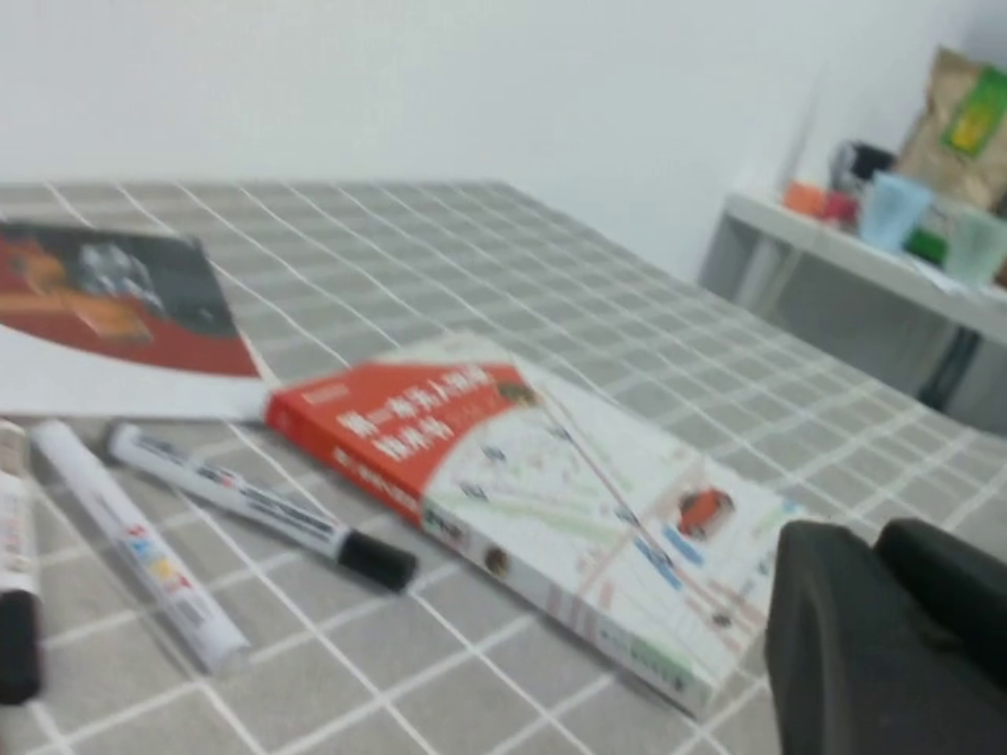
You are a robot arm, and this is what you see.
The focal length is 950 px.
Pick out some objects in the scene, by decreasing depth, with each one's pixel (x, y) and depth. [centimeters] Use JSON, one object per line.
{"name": "orange object", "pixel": [803, 198], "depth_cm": 137.6}
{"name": "white side table", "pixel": [784, 235], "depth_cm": 133.4}
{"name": "brown paper bag", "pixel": [957, 147], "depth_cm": 129.6}
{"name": "light blue cup", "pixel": [892, 206], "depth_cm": 127.2}
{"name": "light blue cup", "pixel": [977, 241], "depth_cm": 120.8}
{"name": "red and white book", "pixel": [95, 323], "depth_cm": 50.3}
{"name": "orange object", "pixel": [700, 513], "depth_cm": 48.1}
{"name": "red and white book", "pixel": [655, 552], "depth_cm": 43.8}
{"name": "marker pen", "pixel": [390, 567], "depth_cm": 38.5}
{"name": "marker pen", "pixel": [219, 645], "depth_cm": 32.3}

